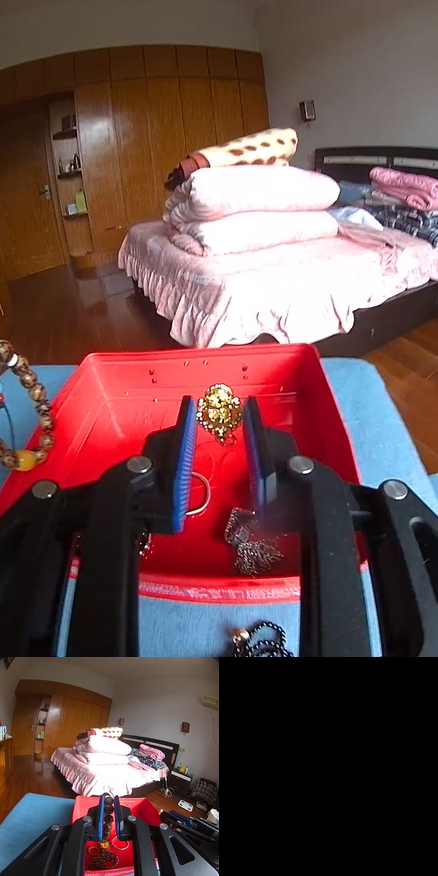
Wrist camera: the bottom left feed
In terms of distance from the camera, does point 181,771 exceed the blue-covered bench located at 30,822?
Yep.
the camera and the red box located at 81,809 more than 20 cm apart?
Yep.
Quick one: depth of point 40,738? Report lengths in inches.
104.0
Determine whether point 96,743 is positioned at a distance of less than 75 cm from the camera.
Nope.
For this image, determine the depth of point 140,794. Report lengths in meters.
1.437
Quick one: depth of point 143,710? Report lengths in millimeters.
2673
